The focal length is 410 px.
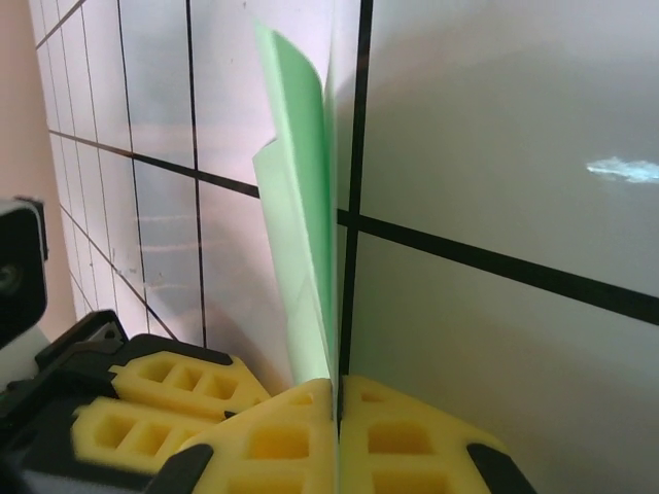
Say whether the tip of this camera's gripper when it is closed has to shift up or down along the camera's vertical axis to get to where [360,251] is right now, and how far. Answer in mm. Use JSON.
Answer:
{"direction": "up", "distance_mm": 34}

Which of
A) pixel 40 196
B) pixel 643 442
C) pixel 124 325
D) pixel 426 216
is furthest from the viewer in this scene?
pixel 40 196

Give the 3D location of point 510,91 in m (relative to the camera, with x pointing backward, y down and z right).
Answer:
(-0.068, -0.027, 0.030)

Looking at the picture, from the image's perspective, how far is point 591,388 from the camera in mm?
65

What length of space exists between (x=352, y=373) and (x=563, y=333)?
0.060m

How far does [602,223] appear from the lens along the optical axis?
0.060m

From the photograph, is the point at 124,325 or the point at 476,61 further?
the point at 124,325

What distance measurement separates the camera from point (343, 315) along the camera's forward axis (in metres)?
0.111

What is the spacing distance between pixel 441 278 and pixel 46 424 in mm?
121

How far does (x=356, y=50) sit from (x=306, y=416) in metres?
0.079

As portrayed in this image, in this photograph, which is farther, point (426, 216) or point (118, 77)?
point (118, 77)

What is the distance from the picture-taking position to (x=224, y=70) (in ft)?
0.466

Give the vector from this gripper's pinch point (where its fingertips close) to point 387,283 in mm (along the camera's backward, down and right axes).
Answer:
(-4, -27, 12)

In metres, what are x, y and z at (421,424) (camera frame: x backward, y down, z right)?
(-0.069, 0.030, 0.016)

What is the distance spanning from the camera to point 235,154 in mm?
146

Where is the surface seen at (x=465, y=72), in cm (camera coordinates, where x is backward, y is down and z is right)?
(-7.3, -3.2, 2.5)

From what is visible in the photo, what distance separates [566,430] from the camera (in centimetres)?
6.9

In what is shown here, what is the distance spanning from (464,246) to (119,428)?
11.2 centimetres

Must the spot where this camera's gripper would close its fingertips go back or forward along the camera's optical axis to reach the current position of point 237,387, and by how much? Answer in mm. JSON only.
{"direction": "forward", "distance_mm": 45}

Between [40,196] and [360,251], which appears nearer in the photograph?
[360,251]

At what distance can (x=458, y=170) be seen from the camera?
7.7 centimetres

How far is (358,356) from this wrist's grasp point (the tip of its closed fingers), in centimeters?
1.9

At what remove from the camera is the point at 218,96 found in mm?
148

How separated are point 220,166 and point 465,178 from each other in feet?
0.348

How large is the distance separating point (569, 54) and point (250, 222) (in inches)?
4.23

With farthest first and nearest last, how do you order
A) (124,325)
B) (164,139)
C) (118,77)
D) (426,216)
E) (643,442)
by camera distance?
(124,325) → (118,77) → (164,139) → (426,216) → (643,442)

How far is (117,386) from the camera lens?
0.130 m
